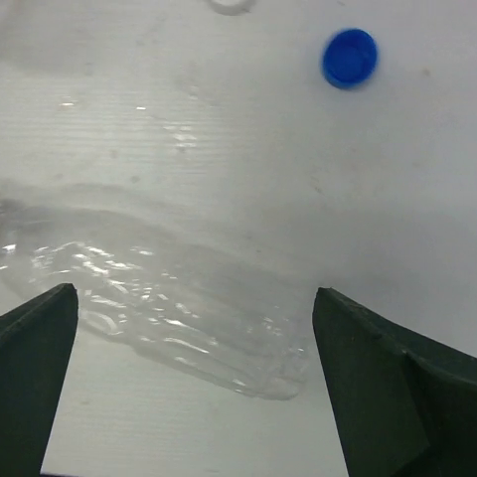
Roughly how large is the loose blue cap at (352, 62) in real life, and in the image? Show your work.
True span ~ 3.1 cm
Edge pixels: (330, 40), (369, 78)
Apparent span = sqrt((369 - 330)**2 + (78 - 40)**2) = 54 px
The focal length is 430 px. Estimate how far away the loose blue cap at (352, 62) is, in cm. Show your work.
Distance = focal length * true span / apparent span = 430 * 3.1 / 54 = 24.7 cm
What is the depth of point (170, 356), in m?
0.281
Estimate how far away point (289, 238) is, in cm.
26.5
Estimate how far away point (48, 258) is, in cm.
27.6
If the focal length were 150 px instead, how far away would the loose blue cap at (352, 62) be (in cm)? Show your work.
Distance = focal length * true span / apparent span = 150 * 3.1 / 54 = 8.6 cm
